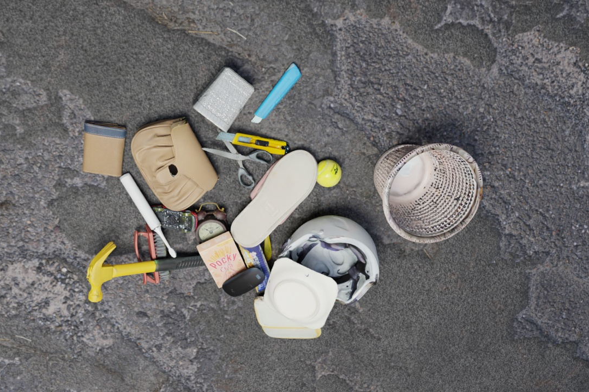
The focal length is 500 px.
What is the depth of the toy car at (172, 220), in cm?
116.4
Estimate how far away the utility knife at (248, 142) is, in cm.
114.0
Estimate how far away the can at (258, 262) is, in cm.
123.5
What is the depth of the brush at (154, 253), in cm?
119.4
